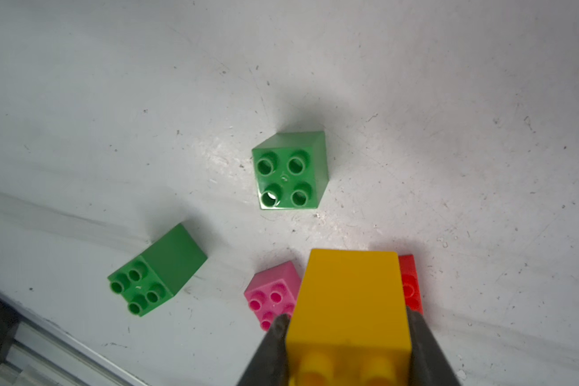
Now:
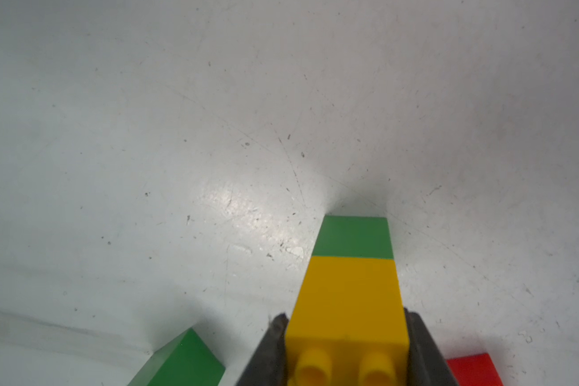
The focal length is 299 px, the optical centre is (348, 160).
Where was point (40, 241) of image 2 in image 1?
[61, 146]
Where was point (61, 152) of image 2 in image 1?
[77, 73]
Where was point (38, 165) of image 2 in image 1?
[59, 83]
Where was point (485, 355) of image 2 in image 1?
[410, 256]
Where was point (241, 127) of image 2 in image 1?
[219, 58]
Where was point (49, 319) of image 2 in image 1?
[69, 211]
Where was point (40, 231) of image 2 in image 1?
[61, 137]
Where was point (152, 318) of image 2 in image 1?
[150, 214]
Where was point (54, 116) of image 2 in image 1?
[71, 42]
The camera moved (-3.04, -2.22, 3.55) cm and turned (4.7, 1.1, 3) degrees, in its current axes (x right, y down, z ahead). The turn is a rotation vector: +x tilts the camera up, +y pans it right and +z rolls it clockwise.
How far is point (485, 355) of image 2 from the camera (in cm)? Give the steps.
In image 1: (410, 256)
Lens distortion: small, but non-square pixels can throw off triangulation
Estimated depth ~ 15.3 cm
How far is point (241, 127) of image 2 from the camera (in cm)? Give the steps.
In image 1: (219, 58)
Lens distortion: small, but non-square pixels can throw off triangulation
Estimated depth ~ 13.7 cm
